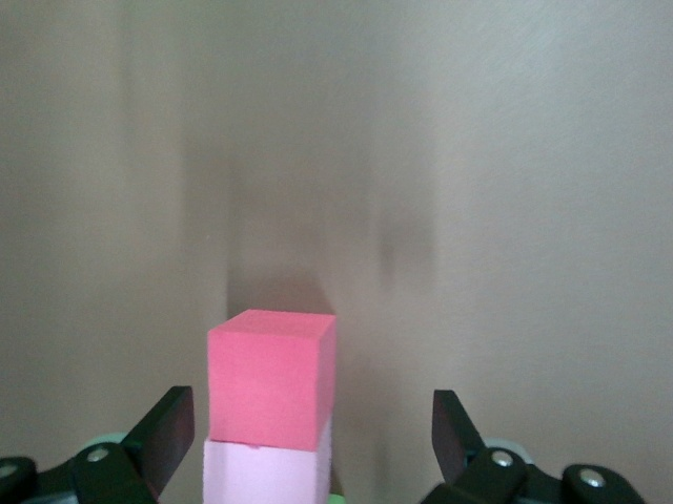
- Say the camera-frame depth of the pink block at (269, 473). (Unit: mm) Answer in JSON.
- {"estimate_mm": 213}
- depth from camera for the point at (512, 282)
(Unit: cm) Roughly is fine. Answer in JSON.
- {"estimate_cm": 24}
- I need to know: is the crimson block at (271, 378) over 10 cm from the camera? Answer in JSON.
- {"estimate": true}
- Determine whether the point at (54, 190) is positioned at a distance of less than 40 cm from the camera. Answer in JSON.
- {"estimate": true}
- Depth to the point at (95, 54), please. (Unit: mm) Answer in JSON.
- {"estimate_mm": 290}
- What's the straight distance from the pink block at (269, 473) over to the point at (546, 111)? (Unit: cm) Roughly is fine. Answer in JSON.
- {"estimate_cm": 25}
